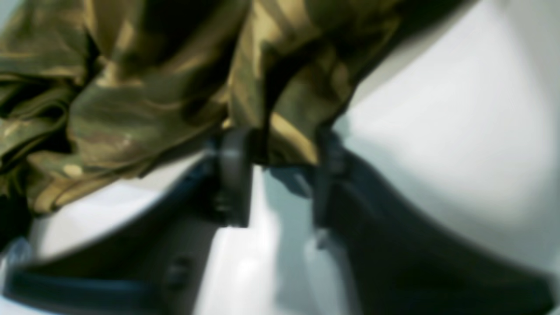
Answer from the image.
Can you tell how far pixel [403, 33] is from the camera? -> It's 0.106 m away.
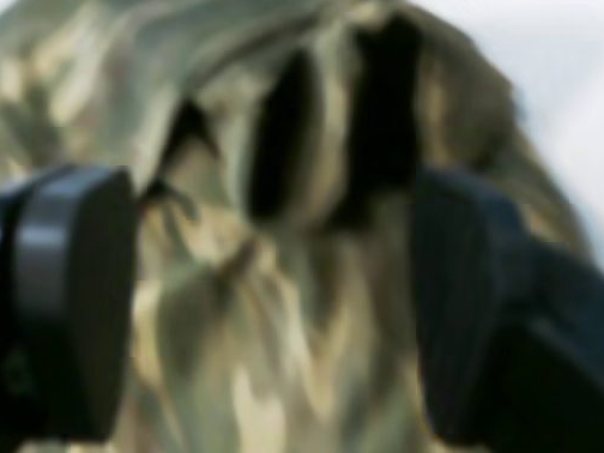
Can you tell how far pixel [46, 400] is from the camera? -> It's 0.086 m away.
